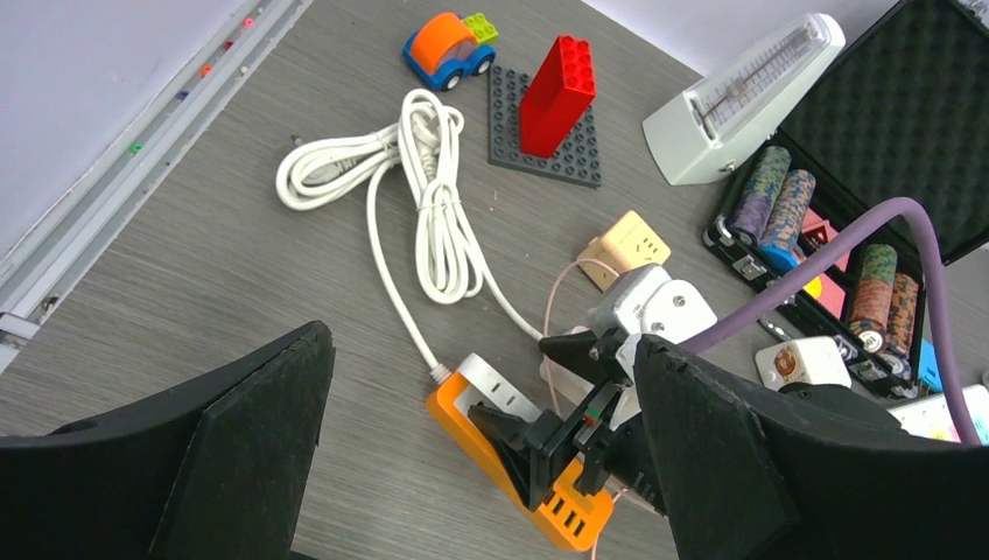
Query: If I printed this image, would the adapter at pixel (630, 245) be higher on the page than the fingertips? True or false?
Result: true
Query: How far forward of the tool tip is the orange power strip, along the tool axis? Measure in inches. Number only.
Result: 0.8
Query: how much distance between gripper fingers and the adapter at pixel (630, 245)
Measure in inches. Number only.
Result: 13.2
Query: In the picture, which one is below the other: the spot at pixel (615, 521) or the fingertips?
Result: the spot at pixel (615, 521)
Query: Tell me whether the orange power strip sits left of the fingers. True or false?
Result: false
